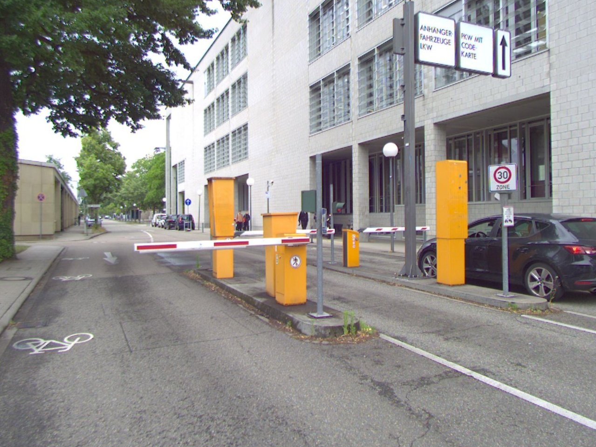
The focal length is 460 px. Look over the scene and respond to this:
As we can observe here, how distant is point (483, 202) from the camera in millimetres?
19261

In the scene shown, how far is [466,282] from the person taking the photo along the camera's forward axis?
984cm

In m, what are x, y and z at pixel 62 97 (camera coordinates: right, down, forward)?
(-10.22, -5.24, 19.40)

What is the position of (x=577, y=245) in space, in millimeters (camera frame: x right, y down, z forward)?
(4400, 331, 7528)

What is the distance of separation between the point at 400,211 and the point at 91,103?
15.8 m

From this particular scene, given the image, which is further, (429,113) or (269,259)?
(429,113)

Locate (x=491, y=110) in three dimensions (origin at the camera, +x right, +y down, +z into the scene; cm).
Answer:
(668, -378, 1617)

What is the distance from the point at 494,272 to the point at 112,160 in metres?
44.3

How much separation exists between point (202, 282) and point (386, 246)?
36.5ft

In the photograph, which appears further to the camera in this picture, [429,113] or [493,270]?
[429,113]

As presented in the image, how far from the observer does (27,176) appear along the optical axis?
30290mm

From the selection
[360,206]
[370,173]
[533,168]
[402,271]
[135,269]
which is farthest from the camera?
[370,173]

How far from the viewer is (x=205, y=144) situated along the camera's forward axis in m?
51.1

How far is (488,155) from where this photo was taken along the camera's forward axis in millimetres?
18991

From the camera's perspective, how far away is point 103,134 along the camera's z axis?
4640 cm

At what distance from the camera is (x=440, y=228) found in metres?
8.87

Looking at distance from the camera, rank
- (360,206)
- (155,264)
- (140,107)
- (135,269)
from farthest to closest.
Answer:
(360,206) > (140,107) > (155,264) > (135,269)

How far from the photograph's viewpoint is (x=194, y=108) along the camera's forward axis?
56.6 m

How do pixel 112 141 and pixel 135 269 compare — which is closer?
pixel 135 269

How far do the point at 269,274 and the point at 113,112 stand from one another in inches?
669

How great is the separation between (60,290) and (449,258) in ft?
25.3

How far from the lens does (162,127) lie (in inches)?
3000

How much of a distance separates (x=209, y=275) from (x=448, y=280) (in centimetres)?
495
